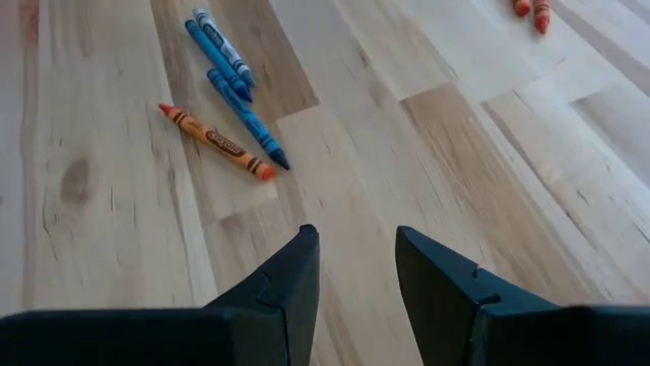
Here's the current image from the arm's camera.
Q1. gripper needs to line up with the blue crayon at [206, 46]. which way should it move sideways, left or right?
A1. Left.

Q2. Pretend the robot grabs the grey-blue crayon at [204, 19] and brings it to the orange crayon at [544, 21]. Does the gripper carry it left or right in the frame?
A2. Right.

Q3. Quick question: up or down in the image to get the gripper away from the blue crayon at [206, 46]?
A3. Down.

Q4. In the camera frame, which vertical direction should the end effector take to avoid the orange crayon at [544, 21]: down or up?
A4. Down.

